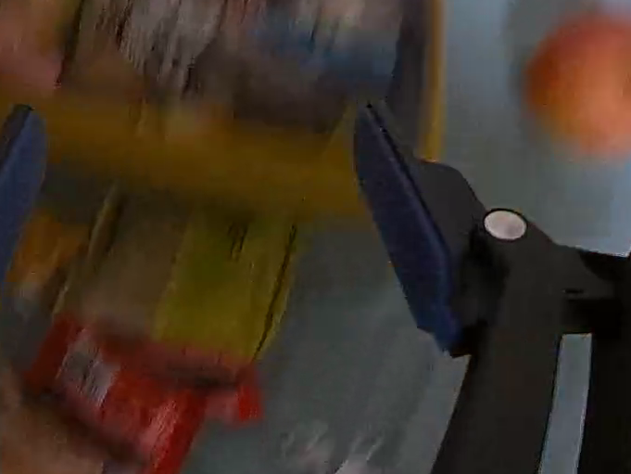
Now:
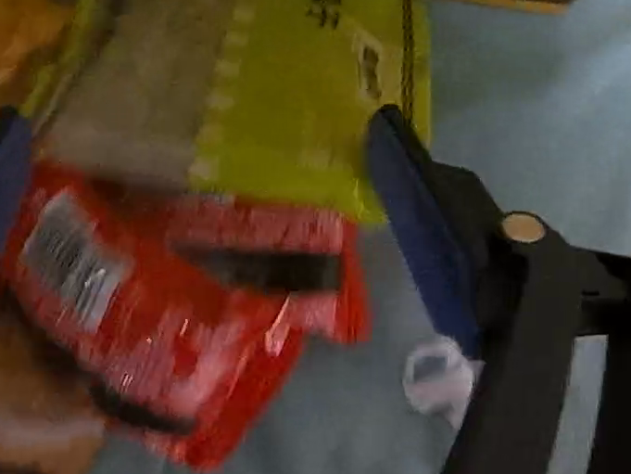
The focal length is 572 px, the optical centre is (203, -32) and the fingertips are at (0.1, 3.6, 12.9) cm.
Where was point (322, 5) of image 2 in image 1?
[235, 236]
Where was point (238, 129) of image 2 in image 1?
[180, 307]
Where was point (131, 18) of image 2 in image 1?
[122, 240]
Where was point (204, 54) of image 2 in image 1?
[164, 263]
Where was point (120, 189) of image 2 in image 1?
[113, 333]
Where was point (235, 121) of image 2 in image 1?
[178, 303]
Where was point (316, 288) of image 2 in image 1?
[225, 387]
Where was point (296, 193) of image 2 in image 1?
[210, 344]
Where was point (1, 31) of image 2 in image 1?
[45, 246]
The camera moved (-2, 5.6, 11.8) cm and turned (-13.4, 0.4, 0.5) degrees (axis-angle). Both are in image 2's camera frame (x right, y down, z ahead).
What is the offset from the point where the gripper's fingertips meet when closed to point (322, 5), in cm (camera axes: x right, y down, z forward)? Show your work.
Match in image 1: (235, 236)
Lens distortion: noticeable, but triangulation still works here
Corrected for the turn = (235, 236) rotated by (13.4, -0.4, -0.5) degrees = (230, 86)
Parallax in x = 230 − 322 = -92 px
Pixels from centre = 230 − 203 = 27 px
Depth = (focal length × move right − pixels from centre × move ahead) ÷ parallax = (572 × (-2) − 27 × 11.8) ÷ (-92) = (-1144 − 318.6) ÷ (-92) = -1462.6 ÷ (-92) = 15.9 cm
Right of the camera = (x − centre x) × depth ÷ focal length = (322 − 203) × 15.9 ÷ 572 = 3.3 cm
Down from the camera = (y − centre y) × depth ÷ focal length = (5 − (-32)) × 15.9 ÷ 572 = 1.0 cm
Offset = (right, down, depth) − fingertips = (3.3, 1.0, 15.9) − (0.1, 3.6, 12.9) = (3.2, -2.6, 3.0) cm
Is that point where the fingertips would close? no
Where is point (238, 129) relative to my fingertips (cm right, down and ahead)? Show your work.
Match in image 1: (180, 307)
Lens distortion: too large to triangulate
Depth ≈ 12.8 cm
Right of the camera = (x − centre x) × depth ÷ focal length = (238 − 203) × 12.8 ÷ 572 = 0.8 cm
Down from the camera = (y − centre y) × depth ÷ focal length = (129 − (-32)) × 12.8 ÷ 572 = 3.6 cm
Offset = (right, down, depth) − fingertips = (0.8, 3.6, 12.8) − (0.1, 3.6, 12.9) = (0.7, 0.0, -0.1) cm
Is that point where the fingertips would close? yes
